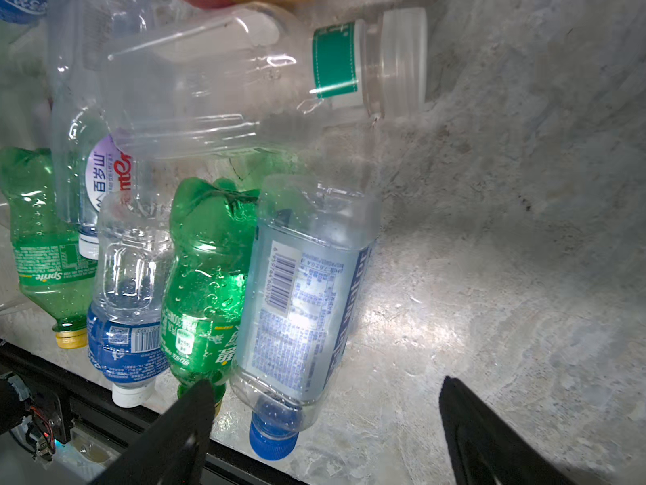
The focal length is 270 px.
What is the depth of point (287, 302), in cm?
12.9
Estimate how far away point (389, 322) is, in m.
0.17
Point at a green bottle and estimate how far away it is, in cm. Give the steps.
Pixel: (55, 271)
Endpoints: (33, 151), (73, 348)
Apparent size = √((73 - 33)² + (348 - 151)²) = 201 px
Real size ≈ 15.5 cm
Distance from the camera = focal length · real size / apparent size = 270 · 15.5 / 201 = 20.8 cm
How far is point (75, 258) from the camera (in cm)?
22.2
